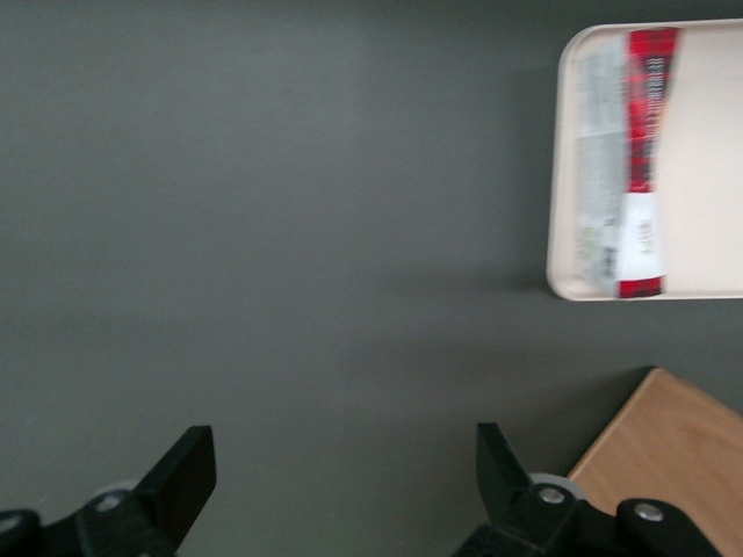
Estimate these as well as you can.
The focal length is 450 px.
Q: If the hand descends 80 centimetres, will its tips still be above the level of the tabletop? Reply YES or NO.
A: NO
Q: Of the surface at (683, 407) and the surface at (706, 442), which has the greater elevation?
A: the surface at (706, 442)
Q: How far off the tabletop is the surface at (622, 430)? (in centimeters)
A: ~2.8 centimetres
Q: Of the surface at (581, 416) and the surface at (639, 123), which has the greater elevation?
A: the surface at (639, 123)
